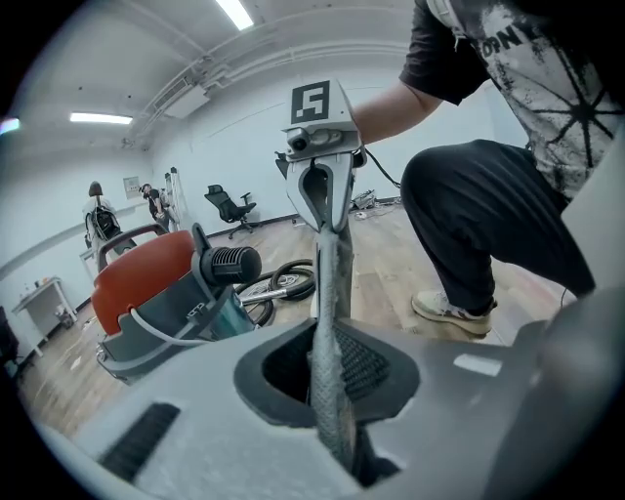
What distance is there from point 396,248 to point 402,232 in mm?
311

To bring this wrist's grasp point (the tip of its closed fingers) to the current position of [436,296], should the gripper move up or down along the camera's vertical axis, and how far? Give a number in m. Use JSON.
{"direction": "down", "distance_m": 0.128}

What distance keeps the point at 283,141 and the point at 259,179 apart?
852mm

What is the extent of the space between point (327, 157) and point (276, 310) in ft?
2.083

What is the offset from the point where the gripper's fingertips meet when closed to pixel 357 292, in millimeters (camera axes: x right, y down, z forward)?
(183, 150, 528)

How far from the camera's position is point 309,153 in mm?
182

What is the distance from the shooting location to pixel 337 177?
17.8 centimetres

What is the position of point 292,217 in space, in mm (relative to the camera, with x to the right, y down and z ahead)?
(-464, -610, 2845)

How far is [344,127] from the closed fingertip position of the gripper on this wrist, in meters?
0.210

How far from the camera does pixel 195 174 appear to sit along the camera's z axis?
2607mm

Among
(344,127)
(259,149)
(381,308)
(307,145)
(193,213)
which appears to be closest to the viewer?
(344,127)

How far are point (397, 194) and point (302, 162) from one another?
2.871m

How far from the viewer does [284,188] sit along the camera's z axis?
8.673 feet

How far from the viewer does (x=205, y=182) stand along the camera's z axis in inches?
105.24

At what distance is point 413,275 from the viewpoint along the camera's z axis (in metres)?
0.636

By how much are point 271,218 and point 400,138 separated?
2.900 m

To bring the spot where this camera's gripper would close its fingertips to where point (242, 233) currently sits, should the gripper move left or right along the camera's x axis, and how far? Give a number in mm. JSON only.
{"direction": "left", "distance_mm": 1381}

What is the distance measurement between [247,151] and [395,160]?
2761 millimetres

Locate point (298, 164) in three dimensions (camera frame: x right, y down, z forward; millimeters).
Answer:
(-26, -122, 196)

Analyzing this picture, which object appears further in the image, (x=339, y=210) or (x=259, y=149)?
(x=259, y=149)

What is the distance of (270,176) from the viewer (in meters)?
2.563

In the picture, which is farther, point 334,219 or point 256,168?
point 256,168

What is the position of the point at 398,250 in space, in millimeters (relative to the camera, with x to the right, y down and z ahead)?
(545, 17, 889)

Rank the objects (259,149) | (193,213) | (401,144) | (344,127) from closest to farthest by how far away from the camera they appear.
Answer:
(344,127) → (401,144) → (259,149) → (193,213)

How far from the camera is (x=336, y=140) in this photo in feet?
0.529

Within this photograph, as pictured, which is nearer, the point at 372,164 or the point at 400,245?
the point at 400,245

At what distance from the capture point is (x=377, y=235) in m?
1.194
